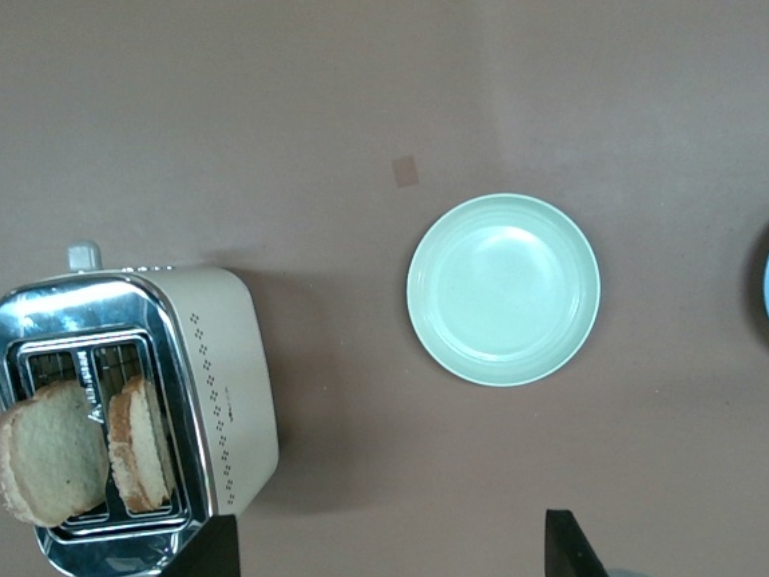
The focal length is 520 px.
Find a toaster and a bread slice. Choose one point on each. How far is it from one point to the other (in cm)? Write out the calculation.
Toaster: pixel (95, 327), depth ≈ 39.2 cm
Bread slice: pixel (51, 449), depth ≈ 38.8 cm
Offset across the image ≈ 9.7 cm
Depth offset = 39.2 - 38.8 = 0.4 cm
Total distance = √(offset across the image² + depth offset²) = √(9.7² + 0.4²) = 9.7 cm
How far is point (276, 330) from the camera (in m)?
0.573
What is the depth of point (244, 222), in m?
0.558
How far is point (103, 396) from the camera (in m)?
0.404
